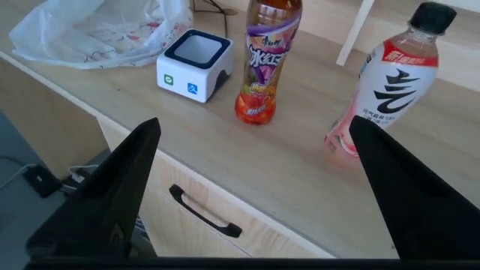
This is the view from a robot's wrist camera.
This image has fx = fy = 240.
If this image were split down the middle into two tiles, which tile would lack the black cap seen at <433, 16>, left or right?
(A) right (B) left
B
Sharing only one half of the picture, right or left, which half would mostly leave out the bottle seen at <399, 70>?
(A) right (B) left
B
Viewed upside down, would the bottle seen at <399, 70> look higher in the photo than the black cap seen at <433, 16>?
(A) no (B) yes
B
